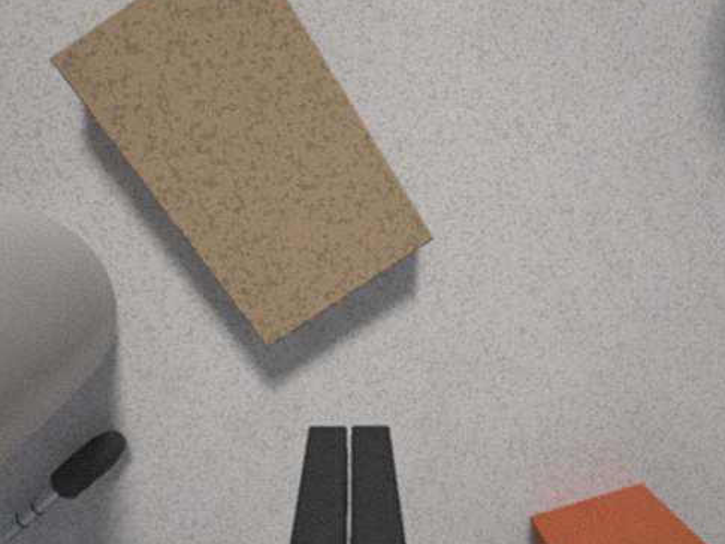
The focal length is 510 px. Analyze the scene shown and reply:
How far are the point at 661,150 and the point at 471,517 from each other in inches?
6.40

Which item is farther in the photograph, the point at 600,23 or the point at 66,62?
the point at 600,23

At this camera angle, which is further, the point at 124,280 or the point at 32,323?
the point at 124,280

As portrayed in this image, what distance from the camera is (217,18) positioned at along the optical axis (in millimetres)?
141

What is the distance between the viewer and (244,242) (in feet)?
0.508

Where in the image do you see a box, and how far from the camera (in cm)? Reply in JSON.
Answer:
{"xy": [247, 147], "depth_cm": 14.9}

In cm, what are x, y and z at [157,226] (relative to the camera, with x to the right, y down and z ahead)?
(-7.0, -1.6, 17.2)

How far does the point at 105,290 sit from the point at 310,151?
8.4 cm

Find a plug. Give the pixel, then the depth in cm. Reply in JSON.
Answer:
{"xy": [71, 478], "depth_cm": 17.5}

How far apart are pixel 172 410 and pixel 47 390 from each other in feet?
0.200

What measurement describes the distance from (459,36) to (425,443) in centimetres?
15.1

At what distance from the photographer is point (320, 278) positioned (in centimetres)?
16.0

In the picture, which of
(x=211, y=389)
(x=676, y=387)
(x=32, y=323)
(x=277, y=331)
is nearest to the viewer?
(x=32, y=323)

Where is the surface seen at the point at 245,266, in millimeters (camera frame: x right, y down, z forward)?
(-36, -2, 157)

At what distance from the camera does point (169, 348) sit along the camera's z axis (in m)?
0.182

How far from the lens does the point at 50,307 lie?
5.28 inches

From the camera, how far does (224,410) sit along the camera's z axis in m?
0.189

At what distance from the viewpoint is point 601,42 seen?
17.6cm

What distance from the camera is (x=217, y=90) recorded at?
0.475ft
